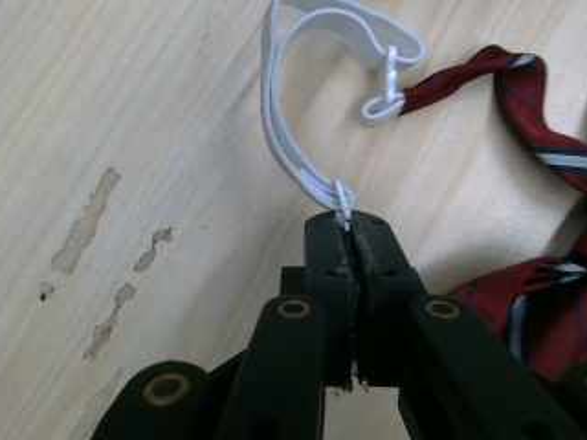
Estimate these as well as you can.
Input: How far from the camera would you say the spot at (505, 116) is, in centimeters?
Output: Approximately 12.4 cm.
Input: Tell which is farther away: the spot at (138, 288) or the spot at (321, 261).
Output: The spot at (138, 288), I'd say.
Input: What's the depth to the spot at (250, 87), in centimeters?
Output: Looks like 13.1 cm.
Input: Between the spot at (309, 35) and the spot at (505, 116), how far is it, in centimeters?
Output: I get 6.9 cm.
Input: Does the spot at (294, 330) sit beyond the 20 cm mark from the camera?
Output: no
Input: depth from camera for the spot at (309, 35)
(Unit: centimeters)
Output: Close to 13.0 cm.
